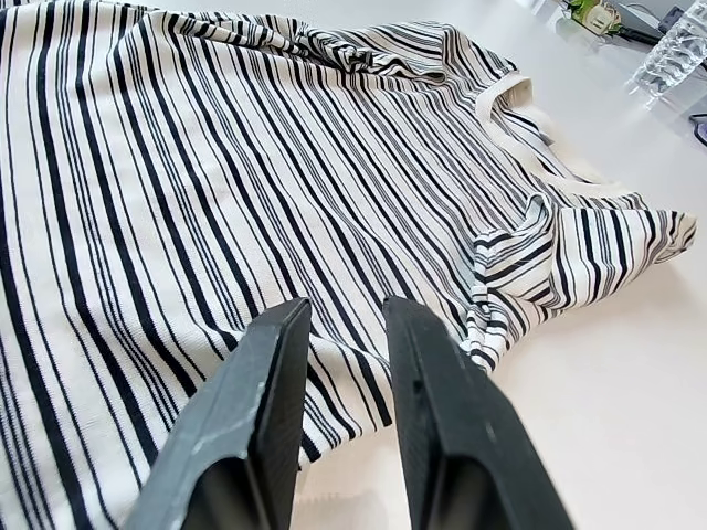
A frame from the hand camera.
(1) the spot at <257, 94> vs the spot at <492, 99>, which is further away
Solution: spot at <492, 99>
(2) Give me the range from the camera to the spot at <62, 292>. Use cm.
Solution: 13.1
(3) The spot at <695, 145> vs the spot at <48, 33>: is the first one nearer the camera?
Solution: no
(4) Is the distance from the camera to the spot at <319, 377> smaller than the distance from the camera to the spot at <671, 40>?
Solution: yes
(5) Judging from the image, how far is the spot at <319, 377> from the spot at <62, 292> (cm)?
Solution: 10.6
